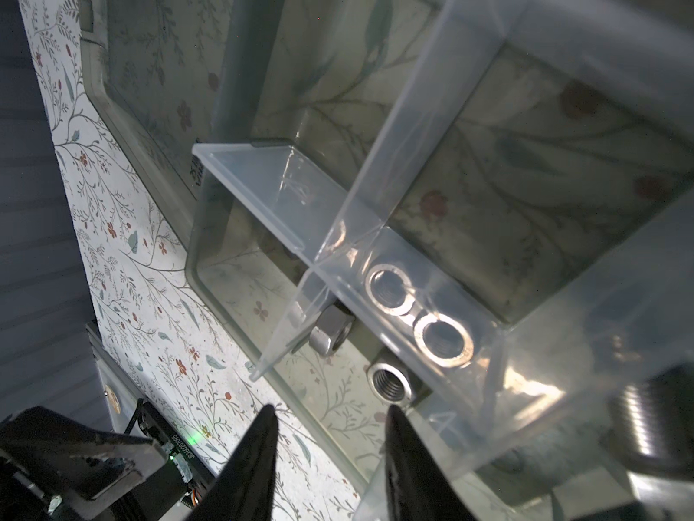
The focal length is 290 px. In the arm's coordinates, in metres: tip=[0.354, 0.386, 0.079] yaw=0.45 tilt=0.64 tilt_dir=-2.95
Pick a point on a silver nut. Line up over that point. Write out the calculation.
Silver nut: pixel (333, 326)
Going straight down, the gripper lands at: (404, 328)
Gap right in the image ≈ -0.029 m
Gap up in the image ≈ 0.001 m
Image right, in the arm's axes = (cos(yaw), sin(yaw)) = (cos(0.45), sin(0.45)) = (0.900, 0.435)
Image up, in the arm's axes = (-sin(yaw), cos(yaw)) = (-0.435, 0.900)
Move = gap right × image right + gap up × image up = -0.029 × (0.900, 0.435) + 0.001 × (-0.435, 0.900) = (-0.027, -0.012) m
Target = tip + move = (0.354, 0.386) + (-0.027, -0.012) = (0.327, 0.374) m
Distance to move = √((-0.027)² + (-0.012)²) = 0.030 m
Lined up to begin with (within 0.02 m)? 0.030 ≥ 0.02, so no
